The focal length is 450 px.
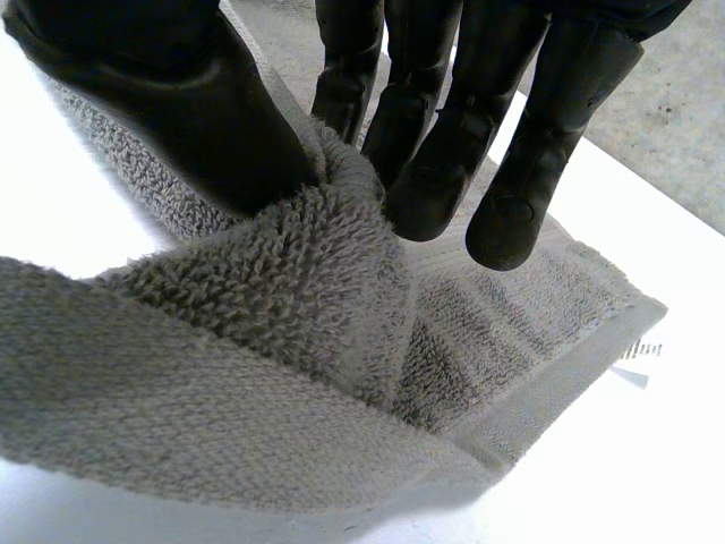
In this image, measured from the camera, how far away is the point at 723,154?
512 mm

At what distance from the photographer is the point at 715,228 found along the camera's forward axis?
535 millimetres

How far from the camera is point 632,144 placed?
1.855ft

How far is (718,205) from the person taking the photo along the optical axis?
0.527m

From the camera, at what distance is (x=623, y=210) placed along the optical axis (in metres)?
0.452

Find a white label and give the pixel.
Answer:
[638, 351]

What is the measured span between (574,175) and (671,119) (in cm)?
18.2

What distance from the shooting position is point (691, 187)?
53.9cm

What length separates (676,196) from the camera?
54.9 centimetres

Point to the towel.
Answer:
(295, 306)

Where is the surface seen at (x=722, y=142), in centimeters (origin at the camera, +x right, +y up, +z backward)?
(41.9, 14.5, -50.9)

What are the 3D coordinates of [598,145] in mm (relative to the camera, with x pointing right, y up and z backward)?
(319, 163, -588)

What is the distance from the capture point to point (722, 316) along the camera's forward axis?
34.6cm
